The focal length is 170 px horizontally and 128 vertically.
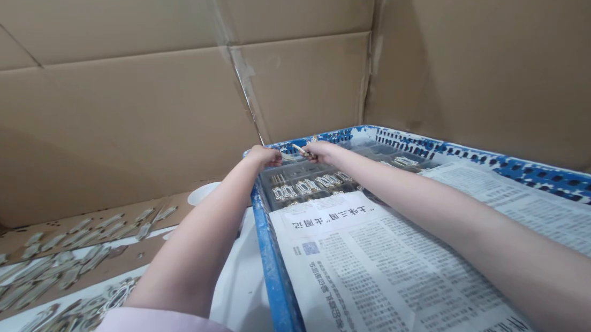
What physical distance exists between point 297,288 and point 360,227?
124 millimetres

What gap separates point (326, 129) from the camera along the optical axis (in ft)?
1.85

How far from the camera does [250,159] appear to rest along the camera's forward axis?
0.930ft

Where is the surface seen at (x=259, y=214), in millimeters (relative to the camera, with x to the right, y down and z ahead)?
(-51, 89, 229)

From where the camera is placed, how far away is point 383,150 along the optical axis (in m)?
0.51

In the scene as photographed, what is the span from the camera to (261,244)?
18.4 cm

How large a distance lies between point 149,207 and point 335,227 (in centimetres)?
56.0

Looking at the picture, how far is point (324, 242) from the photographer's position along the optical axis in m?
0.21

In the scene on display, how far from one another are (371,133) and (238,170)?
0.47 m

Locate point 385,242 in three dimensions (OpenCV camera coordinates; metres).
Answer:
(0.110, 0.124, 0.206)

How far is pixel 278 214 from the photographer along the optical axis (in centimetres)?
25.1

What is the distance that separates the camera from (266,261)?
16.2cm

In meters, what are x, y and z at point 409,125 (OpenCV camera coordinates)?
(0.287, -0.136, 0.443)

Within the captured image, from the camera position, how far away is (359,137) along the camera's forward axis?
0.57 m

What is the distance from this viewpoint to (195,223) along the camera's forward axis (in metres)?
0.17

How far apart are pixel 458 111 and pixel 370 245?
1.195ft
